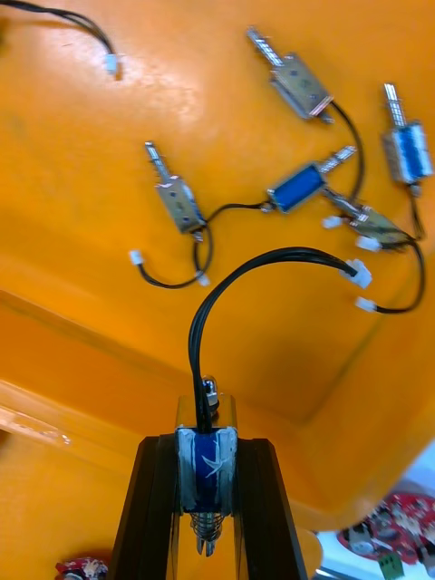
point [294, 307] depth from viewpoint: 229mm
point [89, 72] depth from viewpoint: 187mm
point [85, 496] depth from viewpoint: 280mm
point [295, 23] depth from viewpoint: 179mm
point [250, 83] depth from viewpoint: 188mm
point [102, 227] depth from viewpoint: 214mm
